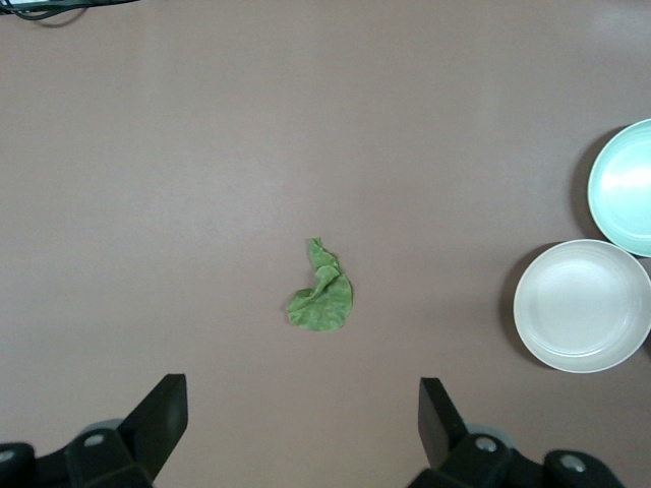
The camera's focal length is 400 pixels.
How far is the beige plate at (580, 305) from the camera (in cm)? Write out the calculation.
Real size: about 20.0 cm
Edge pixels: (581, 239), (581, 372)
Apparent size = 372 - 239 = 133 px
Depth = focal length * real size / apparent size = 400 * 20.0 / 133 = 60.2 cm
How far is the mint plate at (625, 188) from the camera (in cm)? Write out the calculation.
Real size: about 15.9 cm
Edge pixels: (618, 133), (618, 245)
Apparent size = 245 - 133 = 112 px
Depth = focal length * real size / apparent size = 400 * 15.9 / 112 = 56.8 cm
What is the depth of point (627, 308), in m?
0.581
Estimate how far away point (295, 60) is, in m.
0.601
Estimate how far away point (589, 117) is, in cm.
57.6
